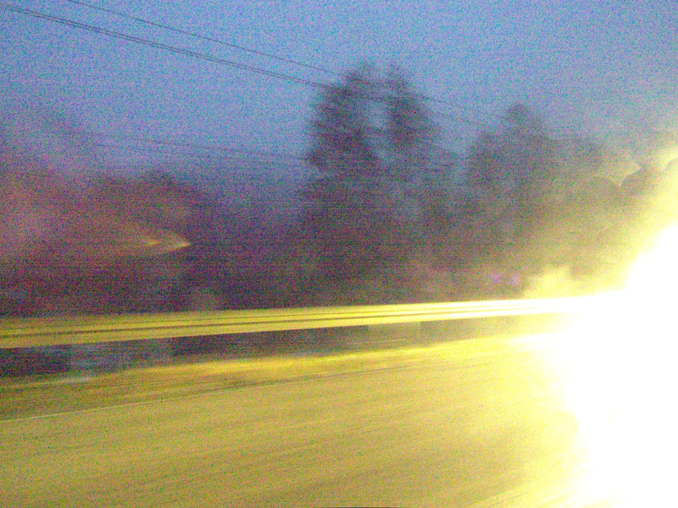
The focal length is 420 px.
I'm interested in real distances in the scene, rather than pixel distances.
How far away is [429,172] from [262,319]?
30.6 metres

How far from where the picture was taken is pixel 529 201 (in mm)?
34449

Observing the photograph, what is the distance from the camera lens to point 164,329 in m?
5.41

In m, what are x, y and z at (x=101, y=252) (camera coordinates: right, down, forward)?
(-12.76, -0.07, 23.35)

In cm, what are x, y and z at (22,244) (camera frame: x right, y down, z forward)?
(-1521, -42, 2106)

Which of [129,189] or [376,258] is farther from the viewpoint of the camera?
[129,189]

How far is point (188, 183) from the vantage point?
7326 cm

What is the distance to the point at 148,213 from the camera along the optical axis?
68.9 meters

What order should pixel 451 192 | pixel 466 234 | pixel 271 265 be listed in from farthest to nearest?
1. pixel 451 192
2. pixel 466 234
3. pixel 271 265

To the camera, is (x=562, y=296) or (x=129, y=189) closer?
(x=562, y=296)

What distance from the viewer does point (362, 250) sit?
25.1m

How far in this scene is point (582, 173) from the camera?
3914 centimetres

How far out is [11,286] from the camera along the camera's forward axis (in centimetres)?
1705

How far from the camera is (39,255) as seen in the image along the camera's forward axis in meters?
19.9

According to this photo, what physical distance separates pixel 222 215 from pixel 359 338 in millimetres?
57101

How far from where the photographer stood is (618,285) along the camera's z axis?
10.9 metres

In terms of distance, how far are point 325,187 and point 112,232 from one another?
1176 cm

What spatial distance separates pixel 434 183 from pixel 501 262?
474 inches

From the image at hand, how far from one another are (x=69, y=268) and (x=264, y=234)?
60126mm

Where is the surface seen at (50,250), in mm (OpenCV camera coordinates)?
(-12627, -153, 19123)

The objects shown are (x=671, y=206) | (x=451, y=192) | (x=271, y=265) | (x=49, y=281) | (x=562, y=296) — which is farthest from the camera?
(x=671, y=206)

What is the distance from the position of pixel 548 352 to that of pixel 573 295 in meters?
2.95

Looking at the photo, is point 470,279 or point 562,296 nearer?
point 562,296
